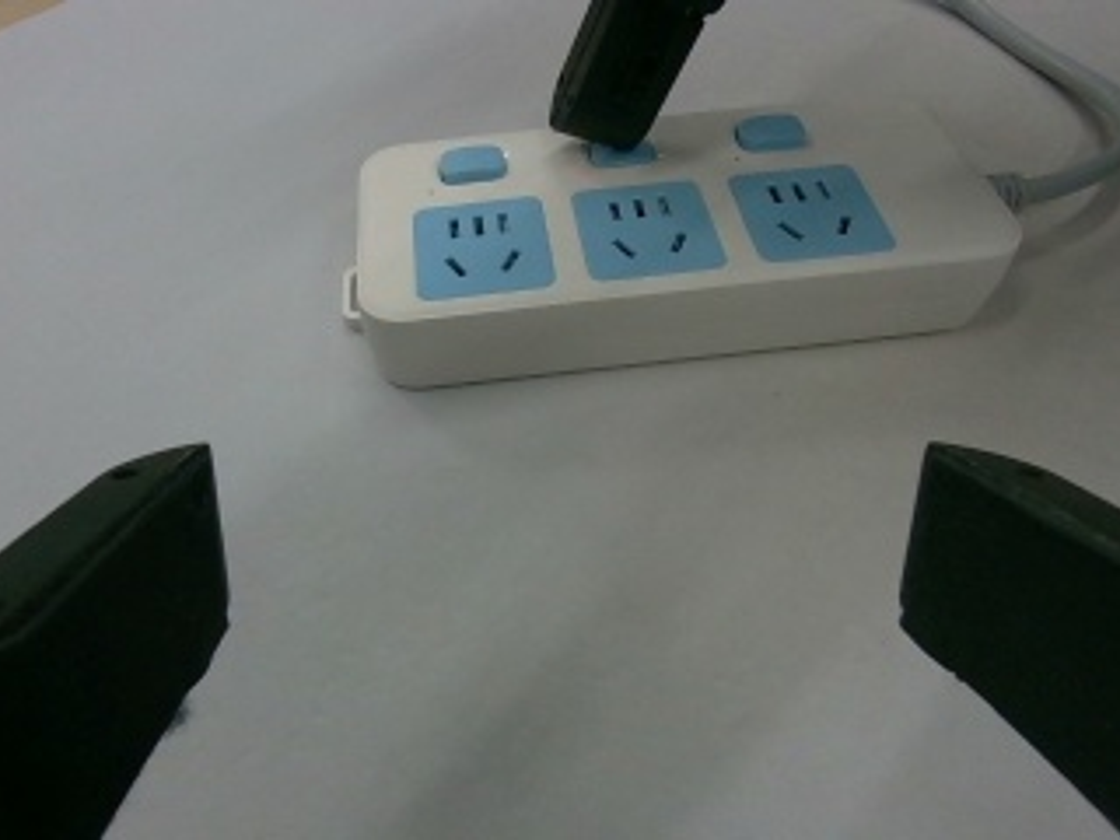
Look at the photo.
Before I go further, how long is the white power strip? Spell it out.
seventeen centimetres
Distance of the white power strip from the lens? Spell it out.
nineteen centimetres
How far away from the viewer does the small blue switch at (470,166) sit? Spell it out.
twenty-one centimetres
